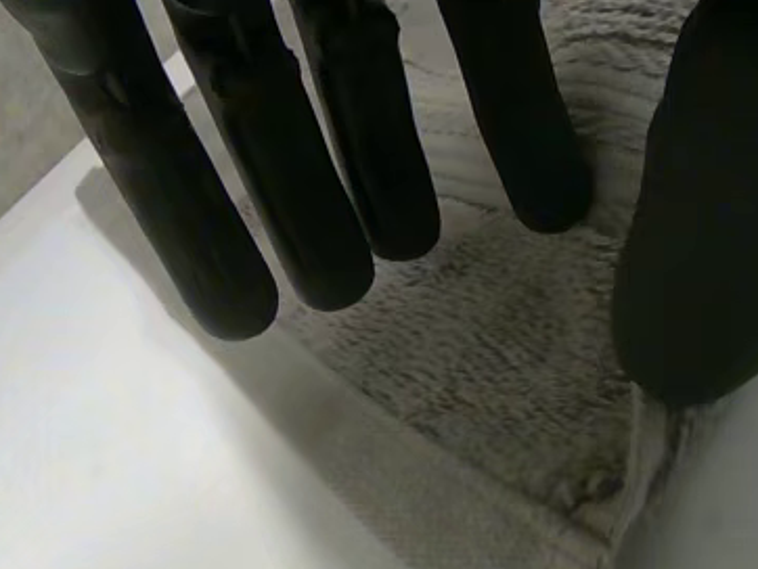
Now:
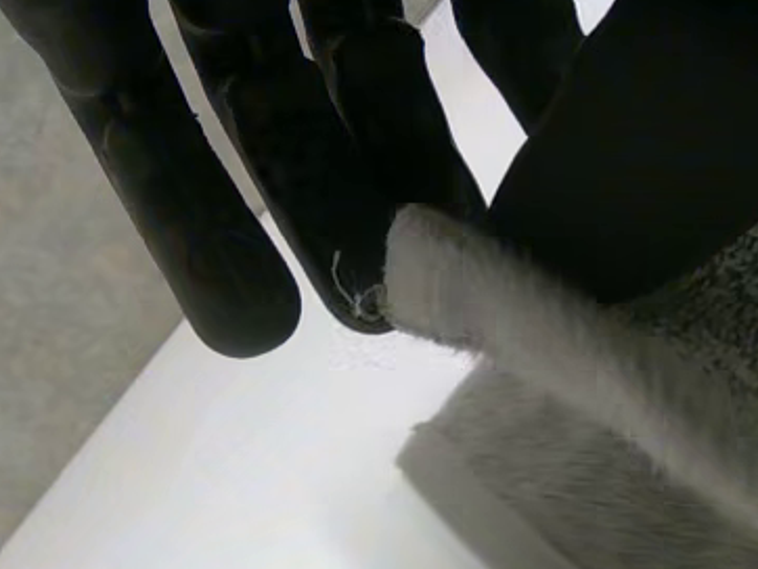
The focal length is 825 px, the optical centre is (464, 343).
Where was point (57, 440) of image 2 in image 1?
out of view
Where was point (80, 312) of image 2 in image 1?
out of view
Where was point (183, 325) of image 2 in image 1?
[33, 190]
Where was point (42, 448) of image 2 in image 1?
out of view
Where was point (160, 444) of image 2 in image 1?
out of view
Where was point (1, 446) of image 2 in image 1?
out of view
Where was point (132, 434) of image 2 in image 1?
out of view
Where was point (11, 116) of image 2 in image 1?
out of view
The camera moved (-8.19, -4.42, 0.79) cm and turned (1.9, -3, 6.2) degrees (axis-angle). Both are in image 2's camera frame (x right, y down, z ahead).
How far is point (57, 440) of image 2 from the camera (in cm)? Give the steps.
Match in image 1: out of view, so can't triangulate
Depth by eye ≈ 57.4 cm
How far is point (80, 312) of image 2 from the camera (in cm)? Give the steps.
Match in image 1: out of view, so can't triangulate
Depth by eye ≈ 56.7 cm
